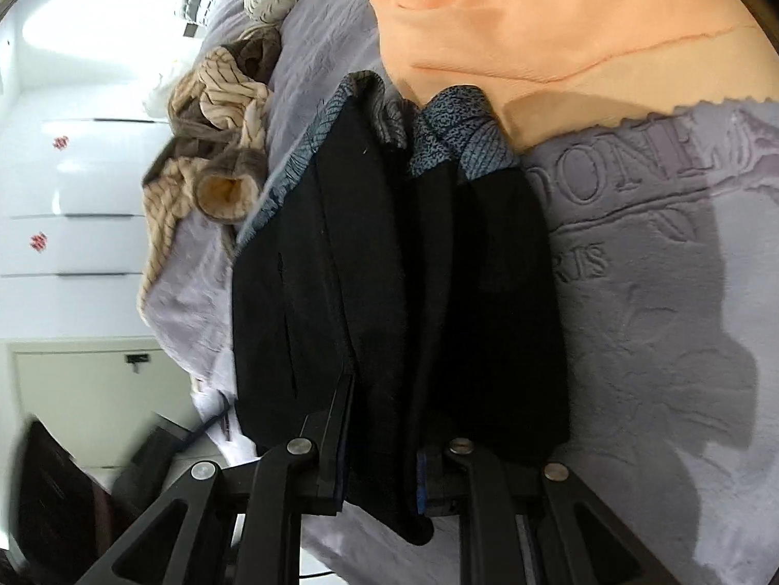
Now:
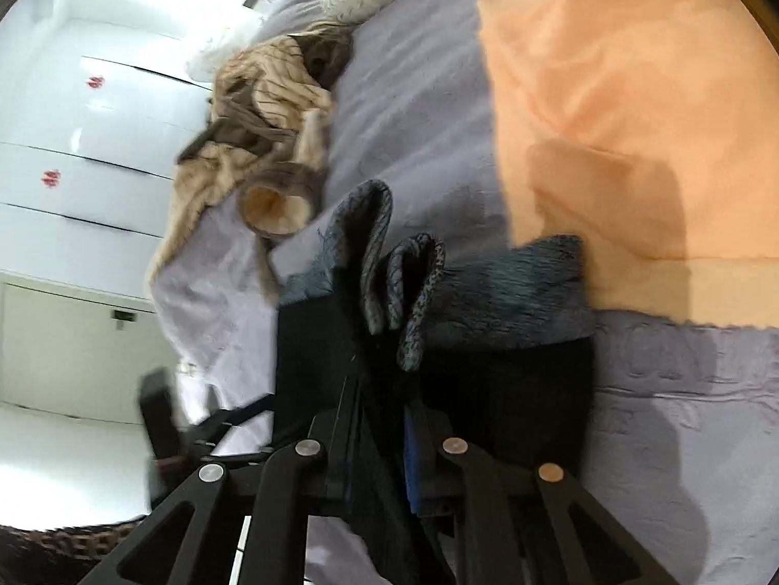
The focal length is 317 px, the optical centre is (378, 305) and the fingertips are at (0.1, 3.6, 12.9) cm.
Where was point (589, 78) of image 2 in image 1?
out of view
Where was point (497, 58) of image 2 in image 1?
out of view
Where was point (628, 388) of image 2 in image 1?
[583, 217]
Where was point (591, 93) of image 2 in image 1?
out of view
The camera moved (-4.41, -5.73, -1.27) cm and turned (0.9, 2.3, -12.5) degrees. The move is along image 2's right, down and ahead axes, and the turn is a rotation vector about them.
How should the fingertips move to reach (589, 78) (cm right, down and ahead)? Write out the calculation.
Match in image 1: out of view, so can't triangulate
Depth ≈ 12.4 cm
Right of the camera ≈ 13.0 cm
Down from the camera ≈ -14.0 cm
Offset = (right, down, depth) - fingertips = (13.0, -14.0, 12.4) - (0.1, 3.6, 12.9) = (12.9, -17.6, -0.5) cm
If I closed now, would that point be between the fingertips? no
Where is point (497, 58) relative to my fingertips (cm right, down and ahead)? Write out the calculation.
Match in image 1: out of view, so can't triangulate
Depth ≈ 17.4 cm
Right of the camera ≈ 9.1 cm
Down from the camera ≈ -18.8 cm
Offset = (right, down, depth) - fingertips = (9.1, -18.8, 17.4) - (0.1, 3.6, 12.9) = (9.0, -22.4, 4.5) cm
If I closed now, would that point be between the fingertips? no
